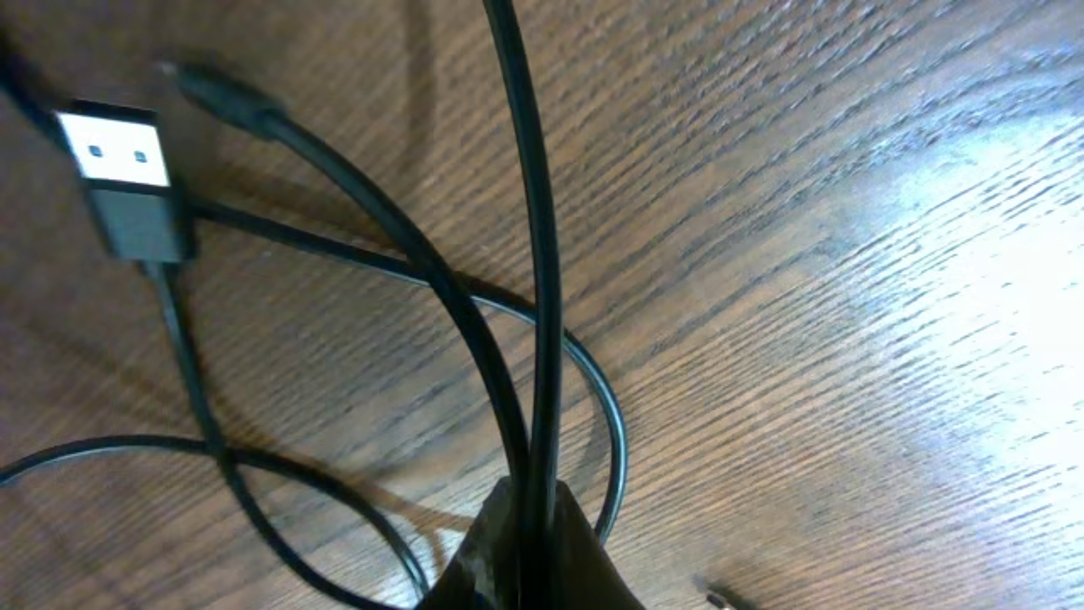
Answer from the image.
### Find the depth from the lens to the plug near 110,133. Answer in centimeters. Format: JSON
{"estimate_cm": 9.7}

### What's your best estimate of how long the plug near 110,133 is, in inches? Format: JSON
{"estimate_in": 1.2}

